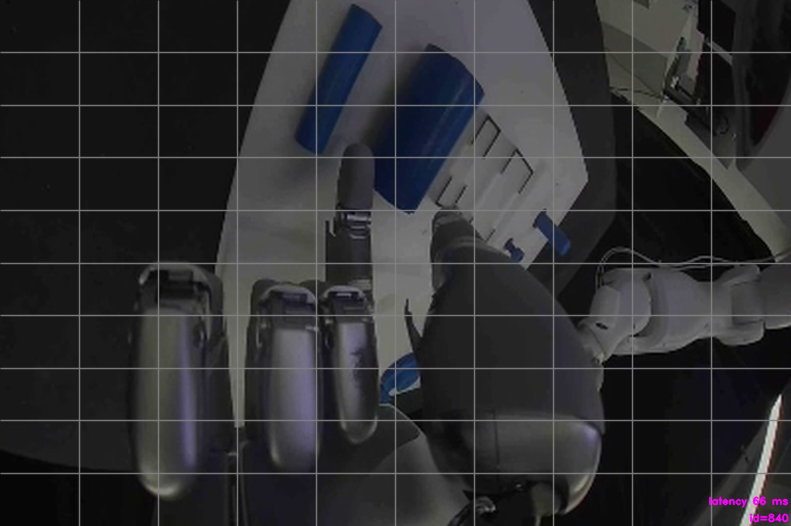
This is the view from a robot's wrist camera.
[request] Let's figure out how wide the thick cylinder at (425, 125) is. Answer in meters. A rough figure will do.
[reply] roughly 0.03 m
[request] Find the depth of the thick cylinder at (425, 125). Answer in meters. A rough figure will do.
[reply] roughly 0.11 m
